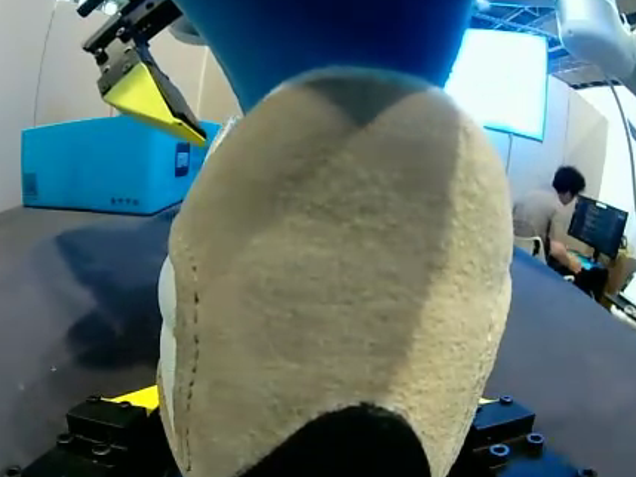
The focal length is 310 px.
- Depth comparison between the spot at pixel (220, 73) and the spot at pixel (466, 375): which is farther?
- the spot at pixel (220, 73)
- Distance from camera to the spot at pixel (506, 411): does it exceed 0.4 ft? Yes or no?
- no
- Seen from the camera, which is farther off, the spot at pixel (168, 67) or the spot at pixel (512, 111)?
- the spot at pixel (168, 67)
